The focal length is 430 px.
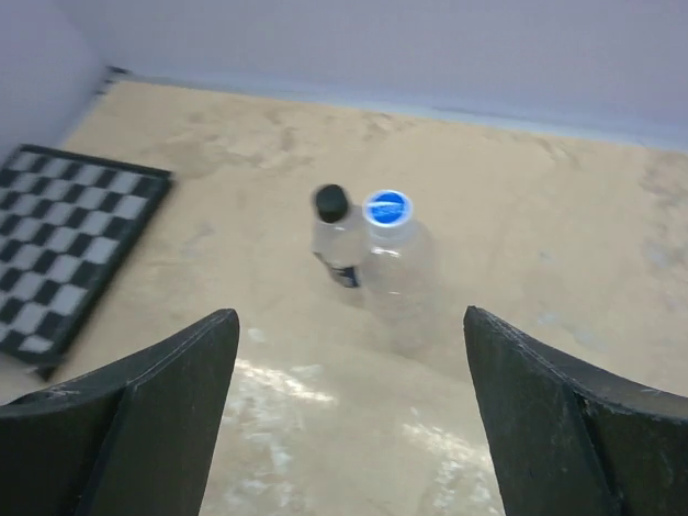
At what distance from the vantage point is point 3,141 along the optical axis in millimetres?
702

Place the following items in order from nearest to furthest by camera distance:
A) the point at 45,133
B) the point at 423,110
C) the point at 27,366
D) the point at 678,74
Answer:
the point at 678,74, the point at 27,366, the point at 423,110, the point at 45,133

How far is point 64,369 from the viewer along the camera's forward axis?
1.672ft

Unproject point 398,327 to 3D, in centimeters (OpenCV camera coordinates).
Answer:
(5.3, 6.8, 41.8)

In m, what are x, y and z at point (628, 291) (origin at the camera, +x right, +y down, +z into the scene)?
(0.286, 0.034, 0.423)

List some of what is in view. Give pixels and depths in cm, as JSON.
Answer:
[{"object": "black cap", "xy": [331, 201], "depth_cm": 35.5}, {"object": "blue cap", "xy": [388, 206], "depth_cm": 27.4}]

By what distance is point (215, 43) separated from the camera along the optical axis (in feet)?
2.215

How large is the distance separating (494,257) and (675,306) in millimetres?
176

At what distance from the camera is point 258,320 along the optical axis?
1.610 feet

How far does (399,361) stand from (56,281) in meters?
0.444

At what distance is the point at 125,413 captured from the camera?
76 mm

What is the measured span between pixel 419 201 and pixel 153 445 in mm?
471

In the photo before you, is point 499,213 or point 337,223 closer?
point 337,223

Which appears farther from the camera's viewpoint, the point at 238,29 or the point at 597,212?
the point at 238,29

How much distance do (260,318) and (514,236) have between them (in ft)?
0.983

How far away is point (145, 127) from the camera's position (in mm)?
704

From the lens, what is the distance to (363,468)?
0.392m

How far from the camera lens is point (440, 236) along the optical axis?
49.7cm
